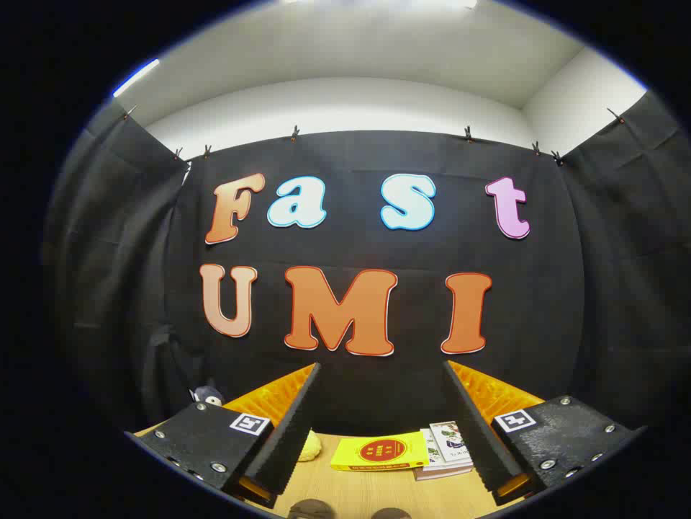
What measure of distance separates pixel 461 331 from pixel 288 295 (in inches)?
23.12

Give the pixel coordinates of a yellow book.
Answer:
(381, 451)

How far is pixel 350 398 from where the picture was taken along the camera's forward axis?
0.661 m

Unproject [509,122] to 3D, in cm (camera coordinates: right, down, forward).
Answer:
(105.2, -111.3, 105.6)

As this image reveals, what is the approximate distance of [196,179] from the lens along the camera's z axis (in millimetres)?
1076

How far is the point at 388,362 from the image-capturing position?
2.197ft

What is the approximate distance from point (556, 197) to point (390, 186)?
0.769 metres

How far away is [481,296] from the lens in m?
0.666

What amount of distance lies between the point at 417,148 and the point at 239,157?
0.882 metres

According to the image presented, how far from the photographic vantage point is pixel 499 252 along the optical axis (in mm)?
690

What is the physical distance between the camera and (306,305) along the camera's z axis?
752mm

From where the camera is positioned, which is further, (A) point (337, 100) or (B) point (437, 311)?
(A) point (337, 100)

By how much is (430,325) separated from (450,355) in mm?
136

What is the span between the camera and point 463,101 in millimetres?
1133

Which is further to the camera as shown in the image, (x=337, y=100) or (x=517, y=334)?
(x=337, y=100)

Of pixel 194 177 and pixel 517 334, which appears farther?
pixel 194 177

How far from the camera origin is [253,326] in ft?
2.585

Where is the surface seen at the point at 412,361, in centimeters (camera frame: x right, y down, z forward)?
(20.2, 36.9, 65.7)
